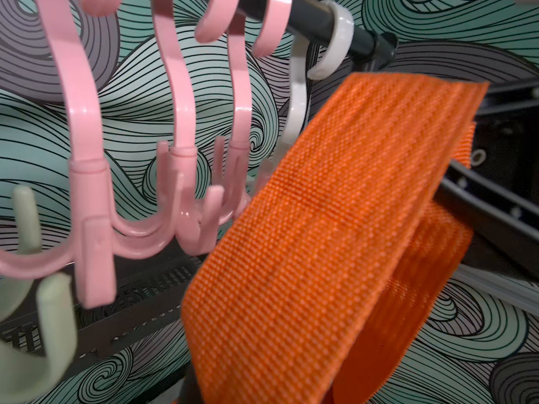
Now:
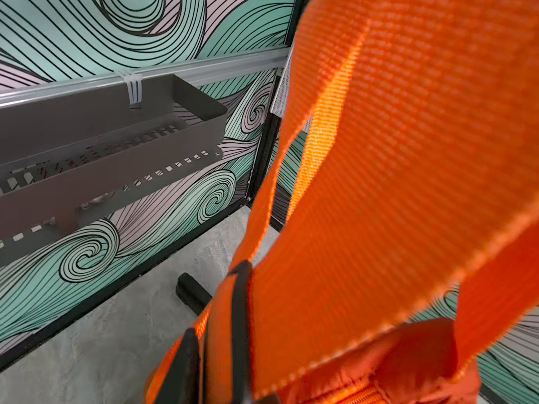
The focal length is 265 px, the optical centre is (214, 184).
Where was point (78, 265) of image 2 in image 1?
[95, 386]
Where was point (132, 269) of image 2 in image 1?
[142, 394]
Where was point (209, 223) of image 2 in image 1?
hidden
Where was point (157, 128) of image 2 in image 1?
[172, 268]
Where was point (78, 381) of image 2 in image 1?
out of view
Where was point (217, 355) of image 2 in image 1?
out of view
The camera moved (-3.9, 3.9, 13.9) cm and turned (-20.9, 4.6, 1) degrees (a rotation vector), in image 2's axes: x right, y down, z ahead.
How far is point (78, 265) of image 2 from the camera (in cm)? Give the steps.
In image 1: (95, 386)
Lens distortion: small, but non-square pixels can throw off triangulation
Depth ~ 49.0 cm
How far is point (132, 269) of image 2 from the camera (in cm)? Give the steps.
In image 1: (142, 394)
Lens distortion: small, but non-square pixels can throw off triangulation
Depth ~ 59.4 cm
